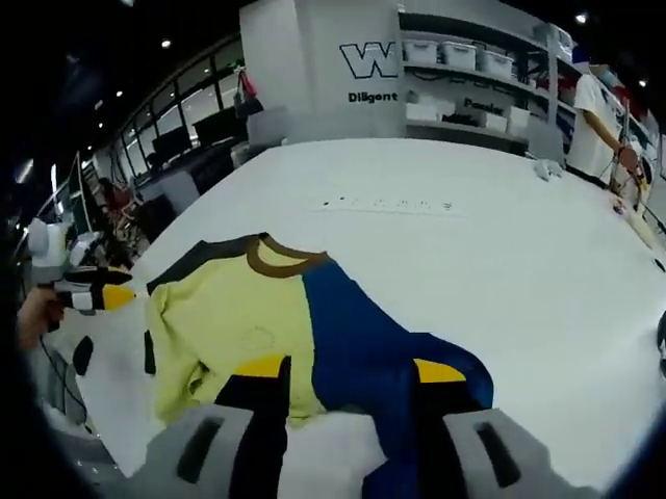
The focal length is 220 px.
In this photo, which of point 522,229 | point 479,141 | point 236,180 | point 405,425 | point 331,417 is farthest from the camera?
point 479,141

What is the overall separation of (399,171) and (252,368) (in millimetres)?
534

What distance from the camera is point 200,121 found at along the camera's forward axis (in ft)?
7.875

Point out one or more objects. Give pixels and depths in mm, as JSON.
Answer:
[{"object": "garment", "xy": [234, 312], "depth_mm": 240}, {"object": "table", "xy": [500, 238], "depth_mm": 290}]

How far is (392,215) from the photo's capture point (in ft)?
1.178

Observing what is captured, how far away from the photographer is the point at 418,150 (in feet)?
2.138

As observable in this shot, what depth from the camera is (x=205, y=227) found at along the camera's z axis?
0.424 m

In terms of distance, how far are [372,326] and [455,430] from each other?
6.66 inches

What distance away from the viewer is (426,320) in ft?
0.698

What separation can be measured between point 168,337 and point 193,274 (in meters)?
0.141

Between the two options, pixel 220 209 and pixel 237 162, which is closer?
pixel 220 209

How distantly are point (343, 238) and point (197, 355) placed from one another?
253mm

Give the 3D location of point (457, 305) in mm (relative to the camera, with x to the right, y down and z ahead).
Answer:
(126, 51, 220)

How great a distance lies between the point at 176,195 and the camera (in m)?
1.655

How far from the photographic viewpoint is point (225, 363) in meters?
0.172

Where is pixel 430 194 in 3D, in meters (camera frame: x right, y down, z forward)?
(0.172, -0.131, 0.405)

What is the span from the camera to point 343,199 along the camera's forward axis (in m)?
0.422
